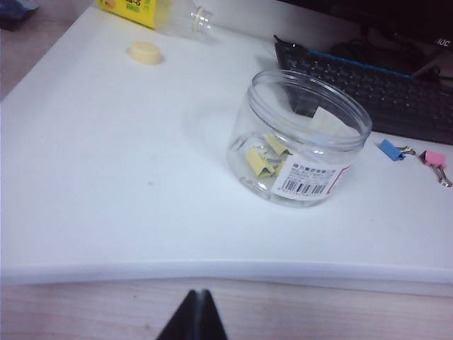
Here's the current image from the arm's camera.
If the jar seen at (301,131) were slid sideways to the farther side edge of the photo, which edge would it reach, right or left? left
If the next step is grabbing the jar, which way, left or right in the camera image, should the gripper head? right
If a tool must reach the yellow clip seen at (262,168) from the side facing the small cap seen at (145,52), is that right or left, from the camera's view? left
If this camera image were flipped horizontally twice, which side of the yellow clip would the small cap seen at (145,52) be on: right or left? left
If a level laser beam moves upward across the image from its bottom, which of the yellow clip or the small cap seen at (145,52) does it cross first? the yellow clip
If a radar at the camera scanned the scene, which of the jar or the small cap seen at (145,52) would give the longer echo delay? the small cap
